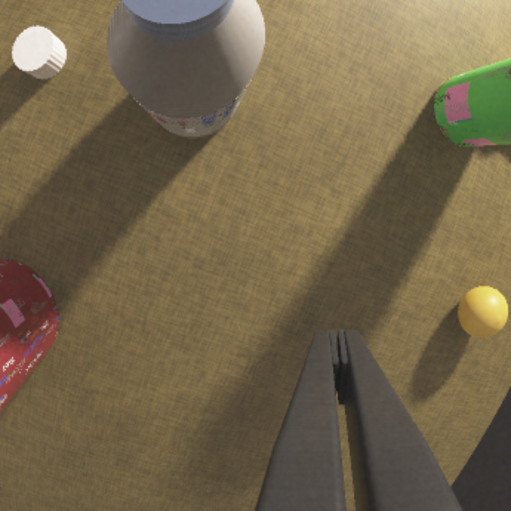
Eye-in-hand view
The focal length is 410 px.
Distance from the end of the fingers to the bottle seen at (179,5), please. Answer in centimeters.
9.9 cm
Distance from the end of the fingers to the cap seen at (39,52), please. Answer in centimeters.
22.6 cm
Distance from the end of the fingers to the ball seen at (483,311), please. Answer in centimeters.
20.0 cm
